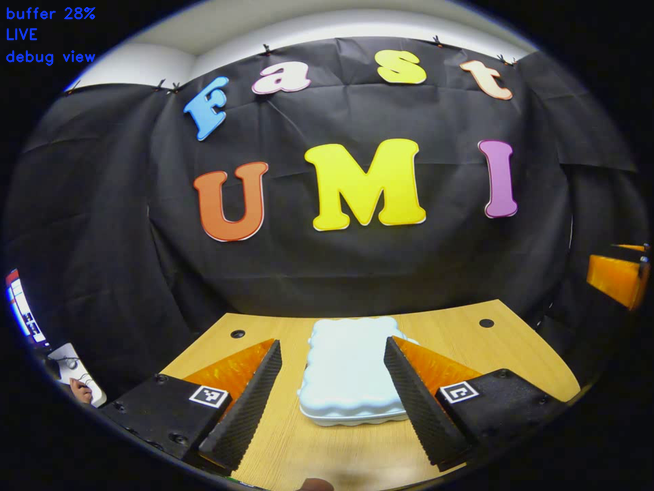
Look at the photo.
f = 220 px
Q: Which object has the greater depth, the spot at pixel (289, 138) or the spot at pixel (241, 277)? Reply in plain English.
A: Of the spot at pixel (289, 138) and the spot at pixel (241, 277), the more remote from the camera is the spot at pixel (241, 277).
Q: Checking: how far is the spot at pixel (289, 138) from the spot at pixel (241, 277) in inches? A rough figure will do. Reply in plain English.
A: Taking depth into account, the spot at pixel (289, 138) and the spot at pixel (241, 277) are 22 inches apart.
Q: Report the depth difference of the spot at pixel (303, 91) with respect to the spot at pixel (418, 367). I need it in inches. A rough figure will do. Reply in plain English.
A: Seen from the camera, the spot at pixel (303, 91) lies further off than the spot at pixel (418, 367) by about 19 inches.
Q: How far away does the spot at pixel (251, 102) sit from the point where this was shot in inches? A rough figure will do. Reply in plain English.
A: The z-distance from the camera to the spot at pixel (251, 102) is 24 inches.
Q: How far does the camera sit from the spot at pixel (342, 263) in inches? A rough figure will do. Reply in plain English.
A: The spot at pixel (342, 263) has a depth from the camera of 25 inches.
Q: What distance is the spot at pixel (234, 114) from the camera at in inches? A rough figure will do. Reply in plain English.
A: The camera sees the spot at pixel (234, 114) at a depth of 25 inches.
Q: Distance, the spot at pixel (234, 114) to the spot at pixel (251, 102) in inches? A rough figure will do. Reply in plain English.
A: The distance of the spot at pixel (234, 114) from the spot at pixel (251, 102) is about 3 inches.
